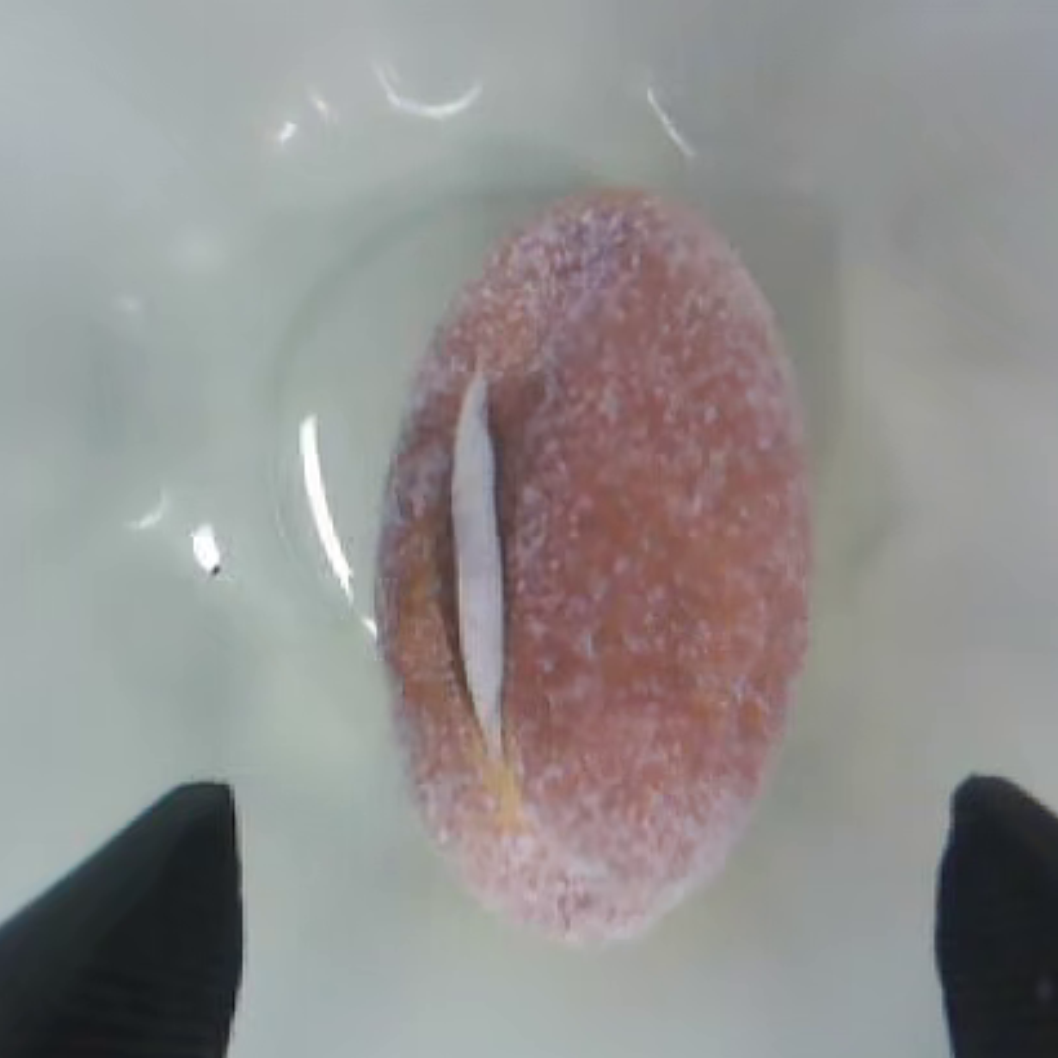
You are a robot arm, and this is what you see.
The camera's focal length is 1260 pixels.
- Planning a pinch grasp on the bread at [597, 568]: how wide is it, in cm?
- 5.7 centimetres
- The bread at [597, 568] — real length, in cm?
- 11.1 centimetres
